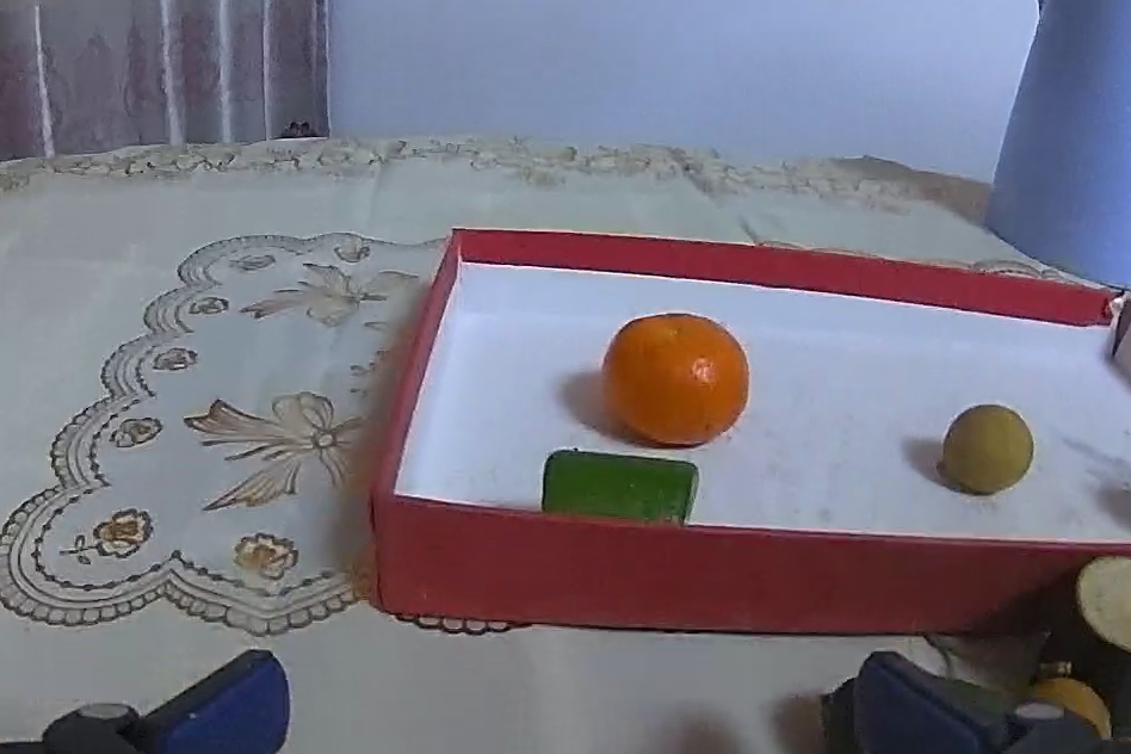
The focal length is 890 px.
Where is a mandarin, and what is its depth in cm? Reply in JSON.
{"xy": [674, 369], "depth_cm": 26.4}
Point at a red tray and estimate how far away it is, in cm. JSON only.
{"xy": [1099, 395], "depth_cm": 34.2}
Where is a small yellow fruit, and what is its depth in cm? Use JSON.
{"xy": [987, 444], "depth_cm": 26.1}
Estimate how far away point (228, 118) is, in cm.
116.1
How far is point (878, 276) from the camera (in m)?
0.359
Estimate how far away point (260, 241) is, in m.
0.421
